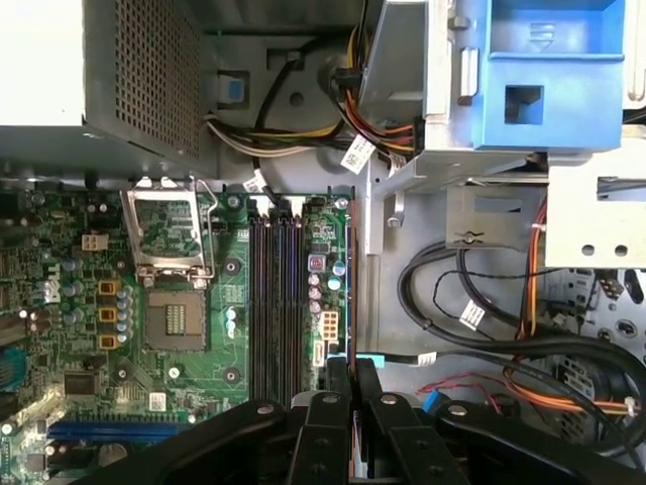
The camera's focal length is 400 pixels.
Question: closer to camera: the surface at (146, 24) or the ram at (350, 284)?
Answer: The surface at (146, 24), it seems.

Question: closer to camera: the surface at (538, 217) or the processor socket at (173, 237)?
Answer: The surface at (538, 217), it seems.

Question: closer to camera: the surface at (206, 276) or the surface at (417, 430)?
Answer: The surface at (417, 430), it seems.

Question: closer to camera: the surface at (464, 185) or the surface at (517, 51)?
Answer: The surface at (517, 51), it seems.

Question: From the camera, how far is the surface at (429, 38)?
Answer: 4.5 in or so.

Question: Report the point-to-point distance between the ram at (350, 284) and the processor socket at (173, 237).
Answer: Somewhere around 4.9 in.

